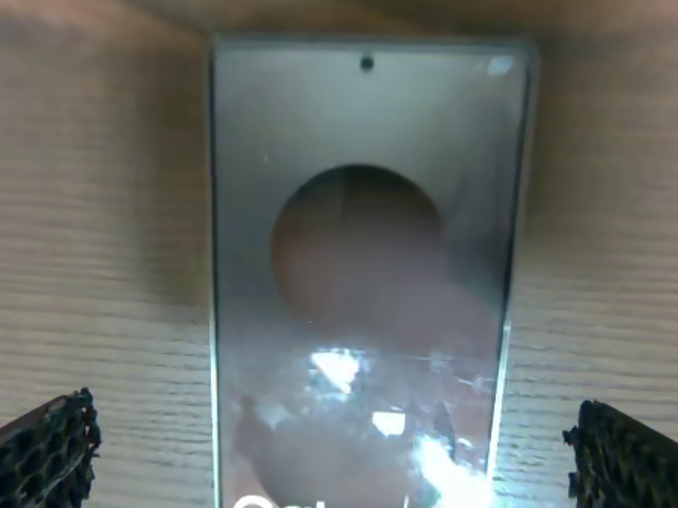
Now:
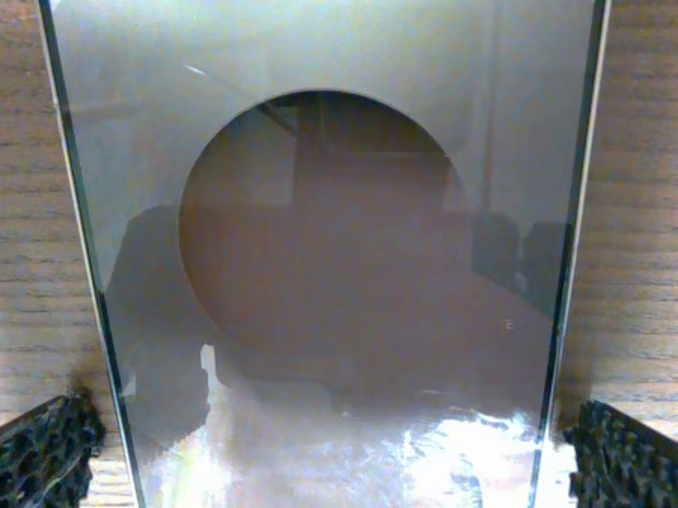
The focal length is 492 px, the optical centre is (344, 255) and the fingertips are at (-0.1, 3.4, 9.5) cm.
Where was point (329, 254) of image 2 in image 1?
[359, 266]
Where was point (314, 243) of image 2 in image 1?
[350, 259]
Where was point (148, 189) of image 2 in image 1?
[256, 216]
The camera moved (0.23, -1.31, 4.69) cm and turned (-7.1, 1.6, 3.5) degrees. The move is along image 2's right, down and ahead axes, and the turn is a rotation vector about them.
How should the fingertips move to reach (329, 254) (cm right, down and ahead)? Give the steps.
Same point in image 1: (359, 266)
Lens distortion: small
Corrected for the turn = (359, 266) rotated by (7.1, -1.6, -3.5) degrees = (344, 204)
Shift in y = 204 − 254 = -50 px
Pixels from centre = 204 − 255 = -51 px
Depth = (focal length × move down − pixels from centre × move ahead) / shift = (492 × (-1.31) − (-51) × 4.69) / (-50) = (-644.52 − (-239.19)) / (-50) = -405.33 / (-50) = 8.1 cm
Right of the camera = (x − centre x) × depth / focal length = (329 − 344) × 8.1 / 492 = -0.2 cm
Down from the camera = (y − centre y) × depth / focal length = (254 − 255) × 8.1 / 492 = 0.0 cm
Offset = (right, down, depth) − fingertips = (-0.2, 0.0, 8.1) − (-0.1, 3.4, 9.5) = (-0.1, -3.4, -1.4) cm
Between the fingers? no
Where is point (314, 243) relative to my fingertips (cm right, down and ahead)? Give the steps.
Same point in image 1: (350, 259)
Lens distortion: small
Corrected for the turn = (350, 259) rotated by (7.1, -1.6, -3.5) degrees = (335, 198)
Shift in y = 198 − 243 = -45 px
Pixels from centre = 198 − 255 = -57 px
Depth = (focal length × move down − pixels from centre × move ahead) / shift = (492 × (-1.31) − (-57) × 4.69) / (-45) = (-644.52 − (-267.33)) / (-45) = -377.19 / (-45) = 8.4 cm
Right of the camera = (x − centre x) × depth / focal length = (314 − 344) × 8.4 / 492 = -0.5 cm
Down from the camera = (y − centre y) × depth / focal length = (243 − 255) × 8.4 / 492 = -0.2 cm
Offset = (right, down, depth) − fingertips = (-0.5, -0.2, 8.4) − (-0.1, 3.4, 9.5) = (-0.4, -3.6, -1.1) cm
Between the fingers? no
